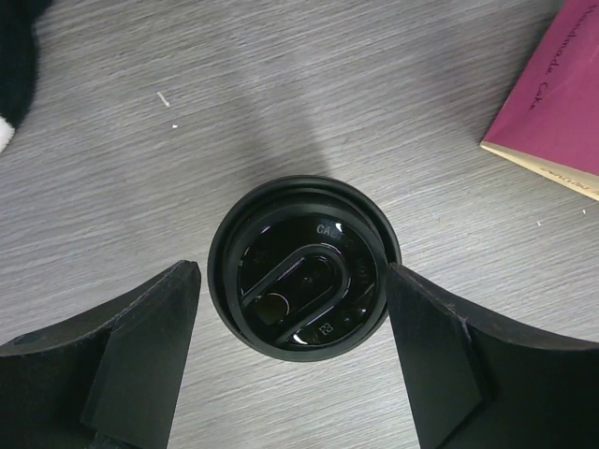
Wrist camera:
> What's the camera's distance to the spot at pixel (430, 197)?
0.258 meters
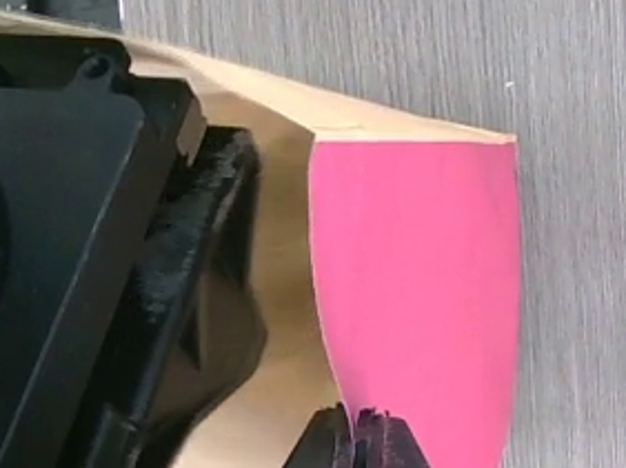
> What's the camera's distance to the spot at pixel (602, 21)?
0.397 meters
